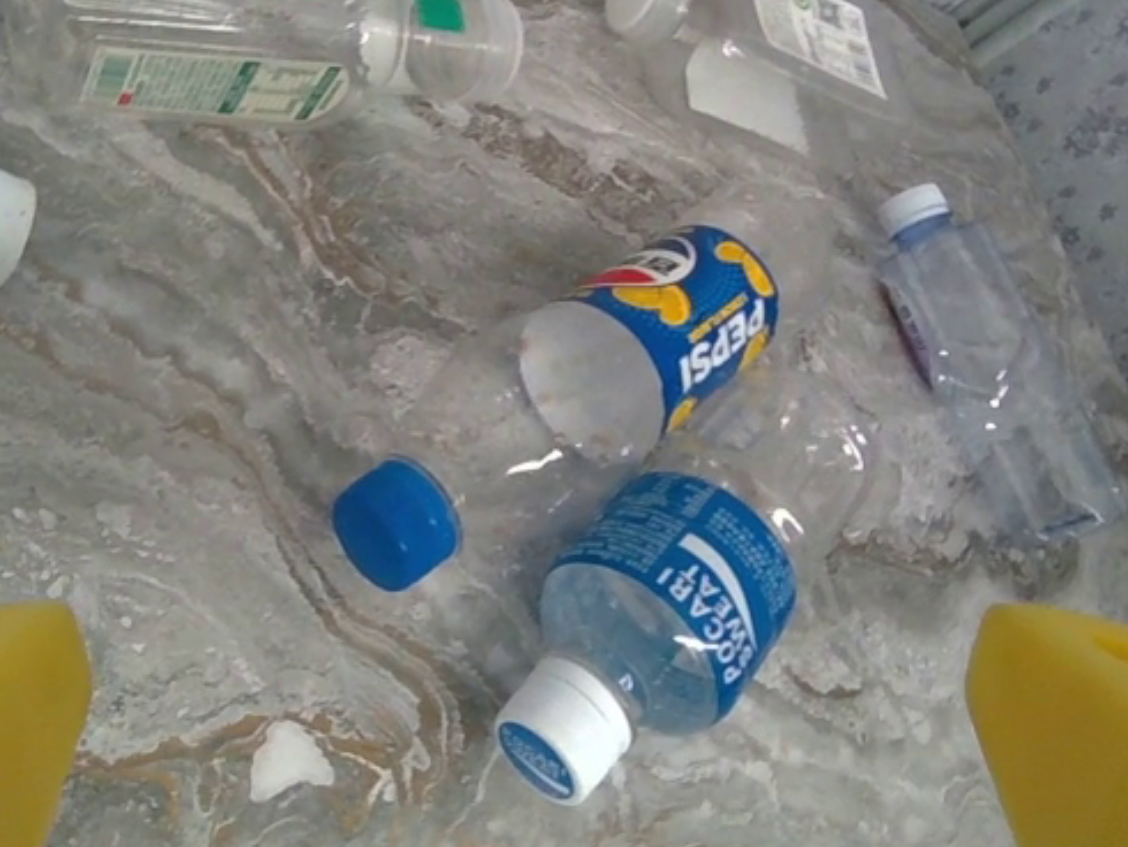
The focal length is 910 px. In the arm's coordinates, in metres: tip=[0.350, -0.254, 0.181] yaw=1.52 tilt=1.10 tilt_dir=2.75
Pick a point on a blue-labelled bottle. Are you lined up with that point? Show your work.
Blue-labelled bottle: pixel (675, 604)
Spot straight below the gripper: (148, 771)
Gap right in the image ≈ 0.111 m
Gap up in the image ≈ 0.041 m
Image right, in the arm's axes = (cos(yaw), sin(yaw)) = (cos(1.52), sin(1.52)) = (0.051, 0.999)
Image up, in the arm's axes = (-sin(yaw), cos(yaw)) = (-0.999, 0.051)
Move = gap right * image right + gap up * image up = 0.111 * (0.051, 0.999) + 0.041 * (-0.999, 0.051) = (-0.035, 0.113) m
Goal = tip + move = (0.350, -0.254) + (-0.035, 0.113) = (0.315, -0.141) m
Length of the move = sqrt((-0.035)^2 + 0.113^2) = 0.118 m
Lined up (within 0.02 m)? 0.118 >= 0.02, so no
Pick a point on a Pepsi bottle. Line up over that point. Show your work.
Pepsi bottle: pixel (652, 341)
Spot straight below the gripper: (148, 771)
Gap right in the image ≈ 0.108 m
Gap up in the image ≈ 0.118 m
Image right, in the arm's axes = (cos(yaw), sin(yaw)) = (cos(1.52), sin(1.52)) = (0.051, 0.999)
Image up, in the arm's axes = (-sin(yaw), cos(yaw)) = (-0.999, 0.051)
Move = gap right * image right + gap up * image up = 0.108 * (0.051, 0.999) + 0.118 * (-0.999, 0.051) = (-0.112, 0.114) m
Goal = tip + move = (0.350, -0.254) + (-0.112, 0.114) = (0.238, -0.140) m
Length of the move = sqrt((-0.112)^2 + 0.114^2) = 0.160 m
Lined up before the move (within 0.02 m)? 0.160 >= 0.02, so no
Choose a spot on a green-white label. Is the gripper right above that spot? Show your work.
Green-white label: pixel (219, 88)
Spot straight below the gripper: (148, 771)
Gap right in the image ≈ -0.025 m (measured in the arm's xy plane; from this camera angle, the point appears right of the landing spot)
Gap up in the image ≈ 0.176 m
Image right, in the arm's axes = (cos(yaw), sin(yaw)) = (cos(1.52), sin(1.52)) = (0.051, 0.999)
Image up, in the arm's axes = (-sin(yaw), cos(yaw)) = (-0.999, 0.051)
Move = gap right * image right + gap up * image up = -0.025 * (0.051, 0.999) + 0.176 * (-0.999, 0.051) = (-0.177, -0.016) m
Goal = tip + move = (0.350, -0.254) + (-0.177, -0.016) = (0.173, -0.270) m
Length of the move = sqrt((-0.177)^2 + (-0.016)^2) = 0.178 m
Lined up (within 0.02 m)? 0.178 >= 0.02, so no
